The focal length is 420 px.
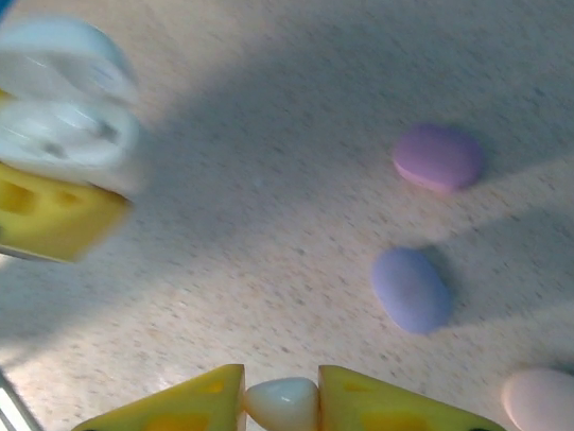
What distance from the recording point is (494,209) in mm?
290

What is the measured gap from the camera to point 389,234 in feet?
1.003

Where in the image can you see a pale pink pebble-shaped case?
(556,399)

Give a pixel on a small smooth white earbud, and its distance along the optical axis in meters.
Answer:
[284,409], 0.083 meters

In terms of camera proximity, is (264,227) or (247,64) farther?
(247,64)

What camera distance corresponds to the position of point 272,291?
320 mm

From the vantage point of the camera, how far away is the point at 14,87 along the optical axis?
0.120 meters

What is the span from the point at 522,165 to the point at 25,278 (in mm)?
445

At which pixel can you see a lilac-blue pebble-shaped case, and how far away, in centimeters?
(411, 289), 26.5 centimeters

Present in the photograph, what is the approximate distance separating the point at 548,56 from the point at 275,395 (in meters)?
0.334

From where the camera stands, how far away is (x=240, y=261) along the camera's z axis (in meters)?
0.335

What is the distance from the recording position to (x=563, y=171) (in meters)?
0.284

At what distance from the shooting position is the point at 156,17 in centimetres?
44.9

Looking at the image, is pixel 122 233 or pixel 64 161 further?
pixel 122 233

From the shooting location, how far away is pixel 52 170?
0.388 feet

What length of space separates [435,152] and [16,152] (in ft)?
0.816

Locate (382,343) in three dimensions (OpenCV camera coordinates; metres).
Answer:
(0.066, 0.088, 0.285)

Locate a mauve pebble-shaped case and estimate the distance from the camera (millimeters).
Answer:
(436, 156), 286 millimeters

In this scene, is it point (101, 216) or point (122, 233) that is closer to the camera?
point (101, 216)

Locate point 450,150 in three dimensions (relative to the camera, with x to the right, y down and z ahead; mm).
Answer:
(110, -44, 284)

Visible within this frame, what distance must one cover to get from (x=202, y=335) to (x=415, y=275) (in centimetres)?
17.1
